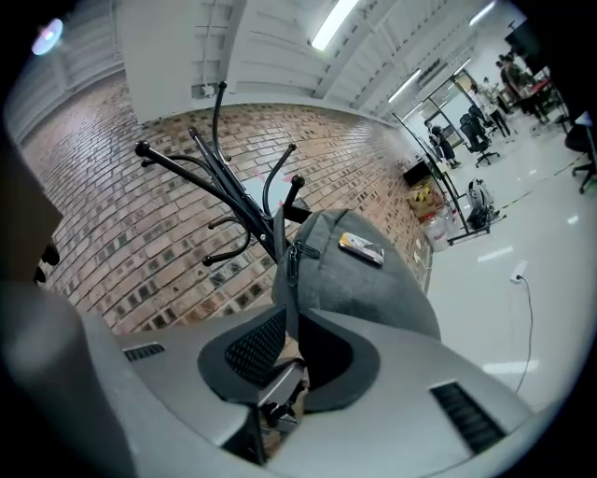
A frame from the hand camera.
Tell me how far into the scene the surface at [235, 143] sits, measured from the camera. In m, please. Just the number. 0.698
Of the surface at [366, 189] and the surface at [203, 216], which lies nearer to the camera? surface at [203, 216]
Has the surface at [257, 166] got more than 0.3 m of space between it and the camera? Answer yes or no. yes
